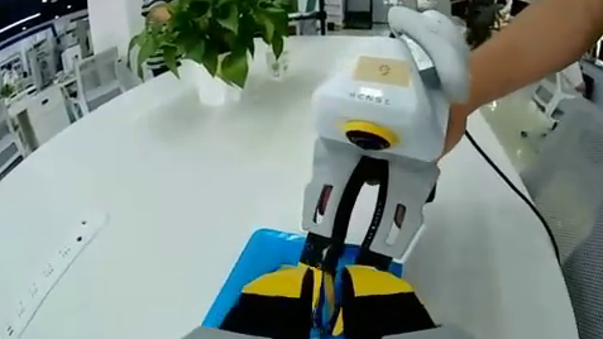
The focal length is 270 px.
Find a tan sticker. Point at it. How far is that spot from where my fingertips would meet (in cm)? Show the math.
Where the fingertips would meet: pixel (332, 271), depth ≈ 11.6 cm
Tan sticker: pixel (379, 70), depth ≈ 11.7 cm
Ahead = object depth - fingertip depth = 11.7 - 11.6 = 0.1 cm
Right of the fingertips ≈ 2.2 cm
Down from the fingertips ≈ -9.4 cm
Straight-line distance = √(ahead² + right² + down²) = √(0.1² + 2.2² + (-9.4)²) = 9.7 cm
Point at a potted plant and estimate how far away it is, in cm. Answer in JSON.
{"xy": [216, 19], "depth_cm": 42.8}
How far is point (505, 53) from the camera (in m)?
0.187
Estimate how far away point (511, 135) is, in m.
2.057
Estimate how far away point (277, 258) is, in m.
0.218
